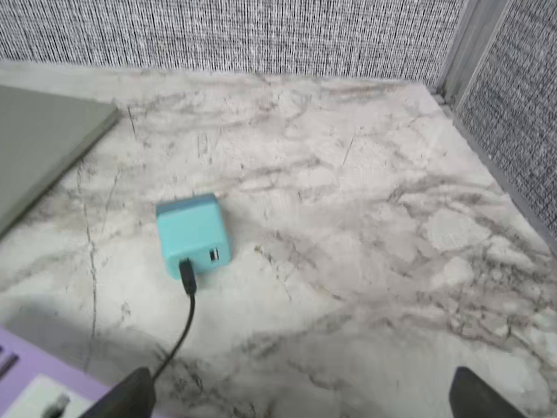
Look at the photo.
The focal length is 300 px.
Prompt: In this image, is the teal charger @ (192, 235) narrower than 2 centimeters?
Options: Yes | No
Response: No

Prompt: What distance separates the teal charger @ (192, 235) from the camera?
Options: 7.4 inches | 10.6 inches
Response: 7.4 inches

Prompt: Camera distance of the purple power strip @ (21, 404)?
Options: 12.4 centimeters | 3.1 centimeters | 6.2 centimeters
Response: 12.4 centimeters

